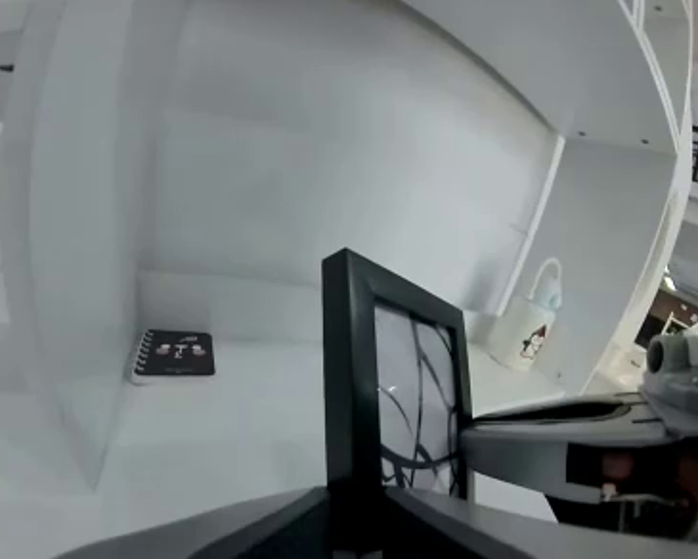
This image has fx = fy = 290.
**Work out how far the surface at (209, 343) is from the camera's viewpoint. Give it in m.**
The depth is 0.321 metres.

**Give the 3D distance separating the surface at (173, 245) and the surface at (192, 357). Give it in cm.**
Close to 14.2 centimetres.

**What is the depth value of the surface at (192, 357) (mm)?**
I'd estimate 286 millimetres.

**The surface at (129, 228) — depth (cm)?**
Approximately 24.8 centimetres.

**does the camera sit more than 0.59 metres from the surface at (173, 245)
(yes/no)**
No

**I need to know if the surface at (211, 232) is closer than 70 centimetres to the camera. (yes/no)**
Yes

